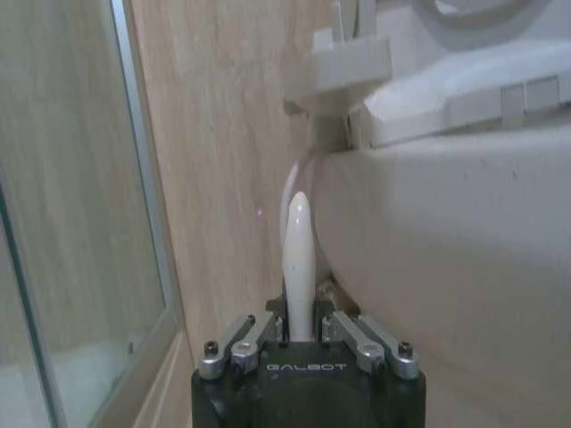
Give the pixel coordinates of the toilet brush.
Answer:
(298, 259)

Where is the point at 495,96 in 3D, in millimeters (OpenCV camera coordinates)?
(261, -118, 360)

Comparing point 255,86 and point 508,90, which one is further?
point 255,86

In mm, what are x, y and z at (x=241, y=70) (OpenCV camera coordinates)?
(-111, -270, 690)

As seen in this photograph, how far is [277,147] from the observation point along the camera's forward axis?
70.6cm

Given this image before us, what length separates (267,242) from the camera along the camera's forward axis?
2.368ft

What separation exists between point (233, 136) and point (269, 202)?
0.149 meters

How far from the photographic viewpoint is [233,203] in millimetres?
712

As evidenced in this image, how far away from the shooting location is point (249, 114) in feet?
2.291

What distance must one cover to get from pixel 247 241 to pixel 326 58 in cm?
53.3

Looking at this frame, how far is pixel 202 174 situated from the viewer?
27.70 inches

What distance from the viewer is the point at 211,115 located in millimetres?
695

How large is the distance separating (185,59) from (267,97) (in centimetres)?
20.5

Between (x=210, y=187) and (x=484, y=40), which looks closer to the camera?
(x=484, y=40)

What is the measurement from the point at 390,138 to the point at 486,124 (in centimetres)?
13.6

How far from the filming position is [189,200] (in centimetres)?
70.7

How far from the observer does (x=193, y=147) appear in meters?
0.699

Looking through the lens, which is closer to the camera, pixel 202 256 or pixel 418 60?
pixel 418 60
